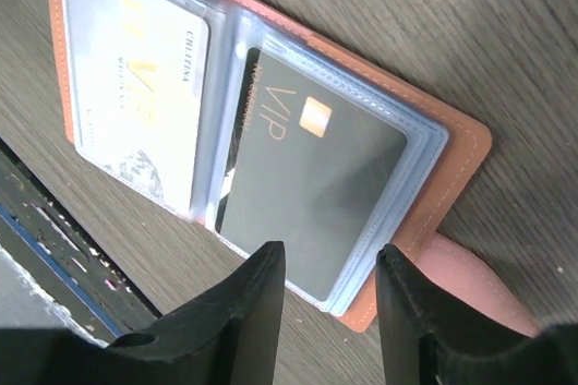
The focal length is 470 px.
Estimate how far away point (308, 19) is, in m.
0.13
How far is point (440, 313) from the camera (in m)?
0.09
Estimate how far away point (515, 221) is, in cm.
13.6
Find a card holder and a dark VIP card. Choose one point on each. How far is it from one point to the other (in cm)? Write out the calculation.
Card holder: pixel (221, 105), depth ≈ 15.1 cm
Dark VIP card: pixel (314, 151), depth ≈ 14.5 cm
Offset across the image ≈ 3.4 cm
Depth offset = 15.1 - 14.5 = 0.6 cm
Distance = √(offset across the image² + depth offset²) = √(3.4² + 0.6²) = 3.5 cm
